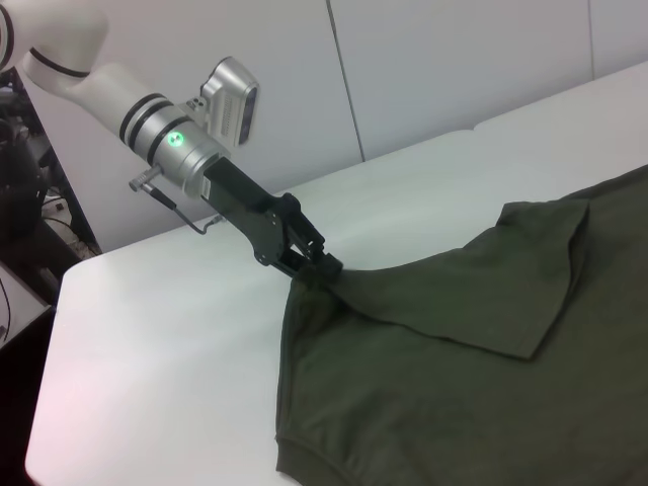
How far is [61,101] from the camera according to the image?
78.5 cm

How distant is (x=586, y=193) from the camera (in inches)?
24.66

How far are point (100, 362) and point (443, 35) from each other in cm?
63.0

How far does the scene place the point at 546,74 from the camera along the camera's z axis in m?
0.96

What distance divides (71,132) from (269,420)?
531 millimetres

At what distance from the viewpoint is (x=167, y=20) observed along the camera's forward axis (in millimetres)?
769

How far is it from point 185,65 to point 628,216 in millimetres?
554

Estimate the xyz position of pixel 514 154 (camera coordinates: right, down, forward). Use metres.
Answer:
(0.235, -0.115, 0.781)

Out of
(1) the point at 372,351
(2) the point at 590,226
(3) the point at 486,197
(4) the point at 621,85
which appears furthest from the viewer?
(4) the point at 621,85

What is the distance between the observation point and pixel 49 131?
2.617 feet

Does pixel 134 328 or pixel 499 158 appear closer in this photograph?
pixel 134 328

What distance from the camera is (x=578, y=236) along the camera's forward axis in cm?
53.3

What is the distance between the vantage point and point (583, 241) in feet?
1.75

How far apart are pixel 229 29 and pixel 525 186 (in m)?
0.42

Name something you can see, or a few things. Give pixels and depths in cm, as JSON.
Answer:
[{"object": "cloth there", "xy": [320, 305], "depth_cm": 56.0}]

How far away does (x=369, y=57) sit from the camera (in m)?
0.86

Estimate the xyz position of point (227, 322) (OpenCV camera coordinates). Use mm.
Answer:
(-99, 76, 595)

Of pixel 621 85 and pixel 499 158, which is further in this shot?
pixel 621 85
